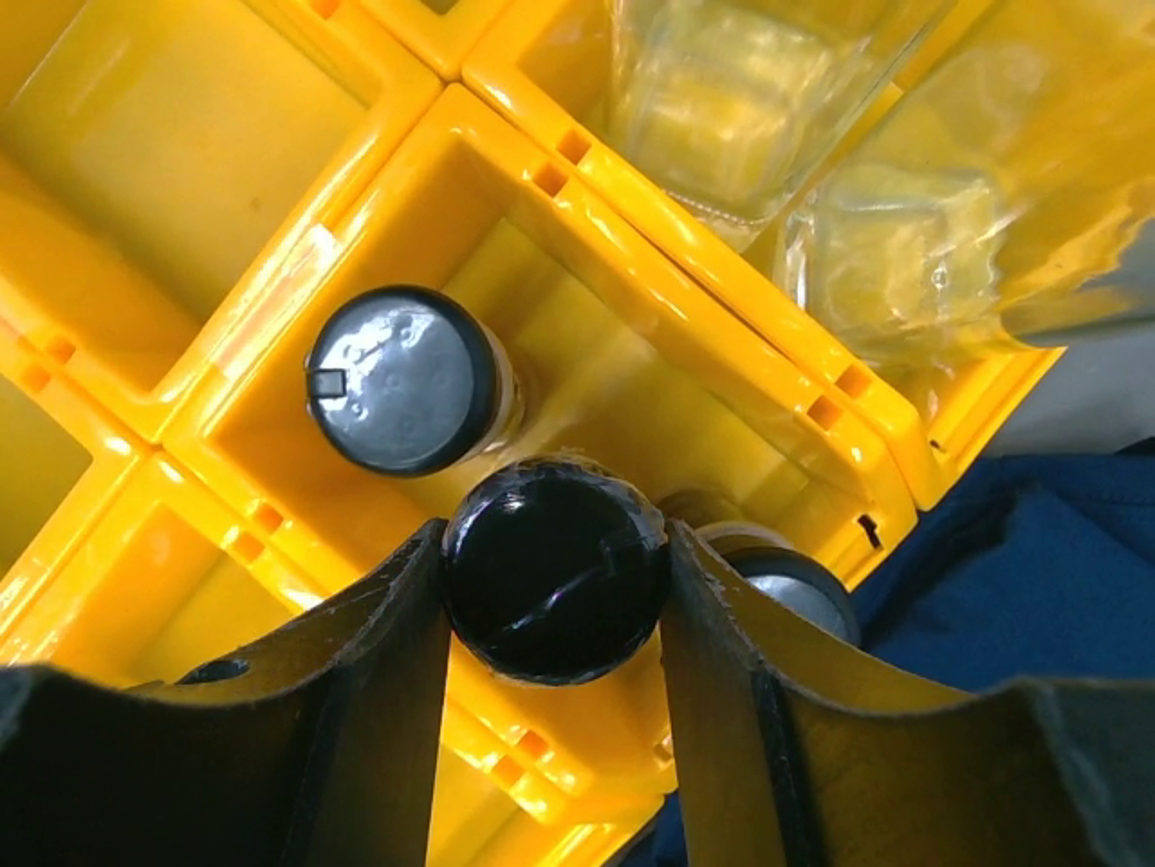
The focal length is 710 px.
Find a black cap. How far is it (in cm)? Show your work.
Pixel: (554, 555)
Opposite edges: (554, 459), (554, 683)
Size in the image = 683 - 459 = 224 px
True size ≈ 3.9 cm
Distance from the camera = focal length × true size / size in the image = 710 × 3.9 / 224 = 12.4 cm
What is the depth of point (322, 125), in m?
0.247
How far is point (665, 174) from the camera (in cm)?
19.6
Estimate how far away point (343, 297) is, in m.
0.183
